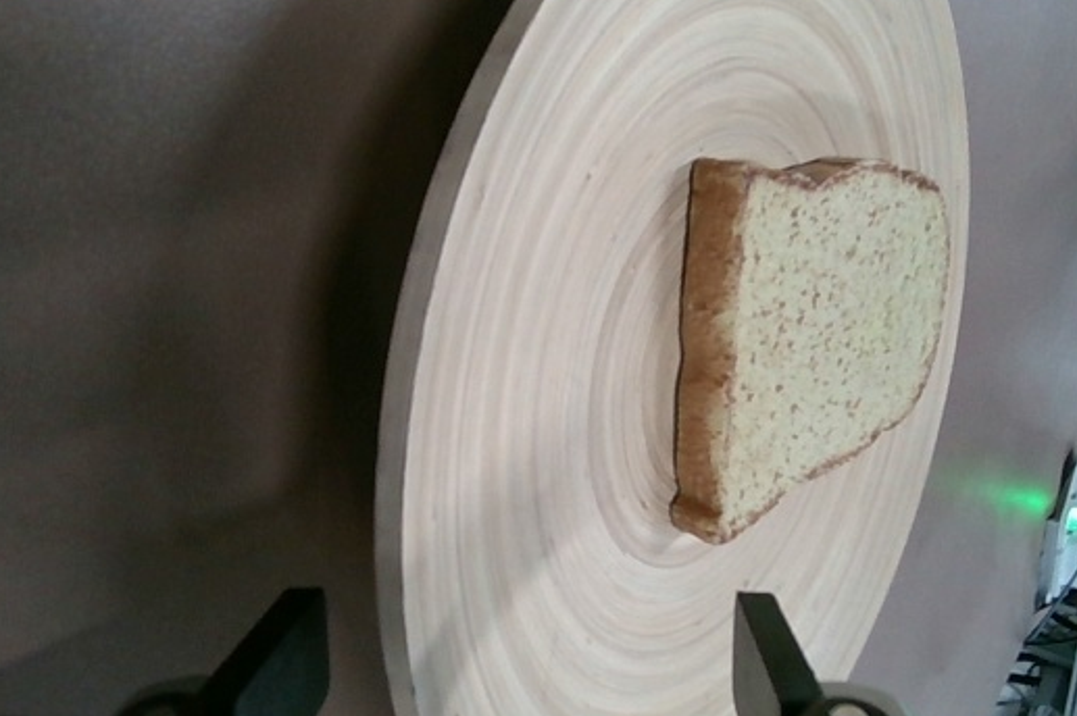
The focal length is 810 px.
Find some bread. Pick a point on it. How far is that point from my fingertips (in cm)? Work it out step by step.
Where the fingertips would meet: pixel (528, 649), depth ≈ 16.4 cm
Bread: pixel (815, 263), depth ≈ 25.6 cm
Forward = object depth - fingertip depth = 25.6 - 16.4 = 9.2 cm
Right of the fingertips ≈ 8.5 cm
Down from the fingertips ≈ -8.8 cm
Total distance = √(forward² + right² + down²) = √(9.2² + 8.5² + (-8.8)²) = 15.3 cm
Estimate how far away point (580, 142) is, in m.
0.176
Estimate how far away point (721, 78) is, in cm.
22.4
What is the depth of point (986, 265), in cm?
57.2
